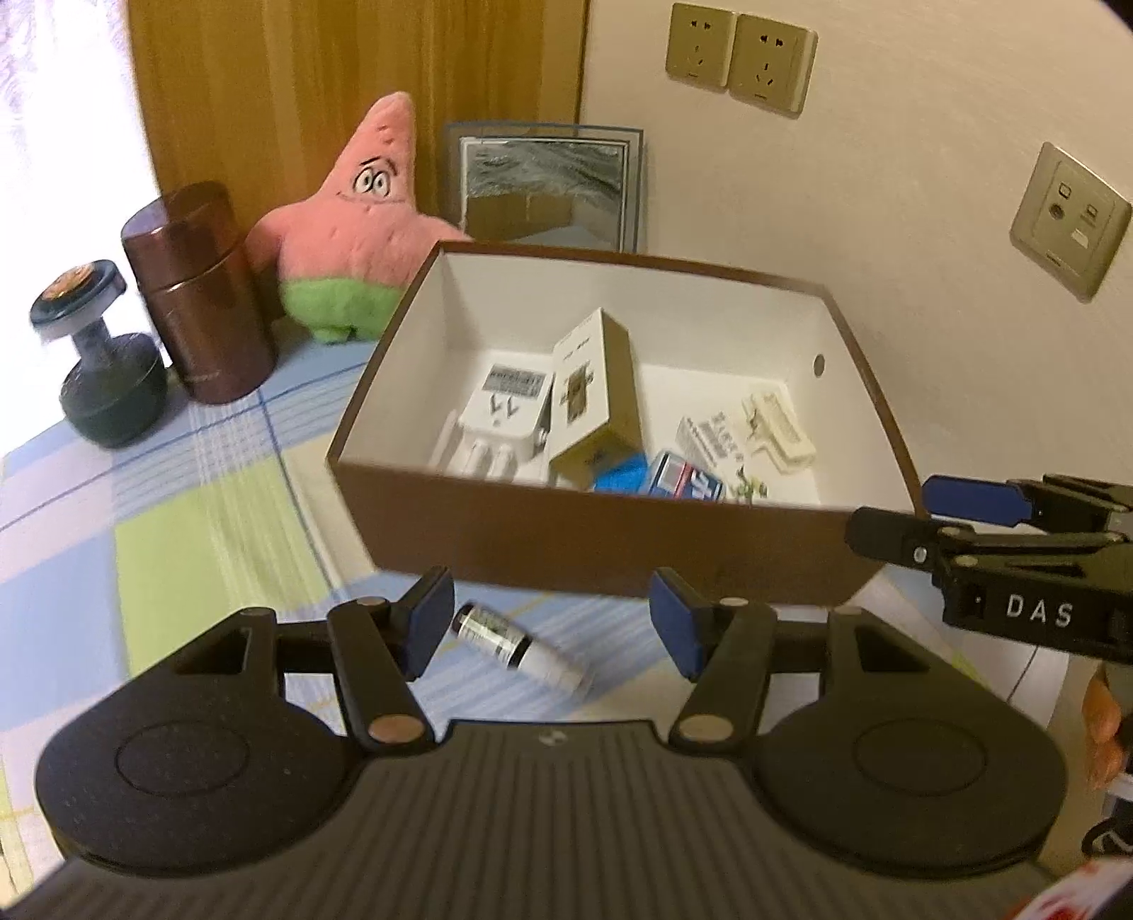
After turning the image a quarter turn counterclockwise, would the pink star plush sit above or below the white plastic clip?
Answer:
Below
Suppose the white power adapter and the dark dumbbell swapped spots. In the image, which side of the white power adapter would the dark dumbbell then be on: right or left?
Answer:
Right
Copying the photo's arrangement of the brown canister and the small white bottle @ (520,648) onto a shelf, which side would the brown canister occupy, right or left?
Answer:
Left
Suppose the white plastic clip gets carried past the small white bottle @ (520,648) to its far side. Would it go right or left across the image?
Answer:
Left
Sweeping sideways from the photo's centre, which direction gets you to the dark dumbbell before you hit the edge, left or right?
Answer:
Left
If x were measured rightward from the left edge, which of the brown canister and the image centre would have the higher x, the object or the centre?
Answer:
The centre
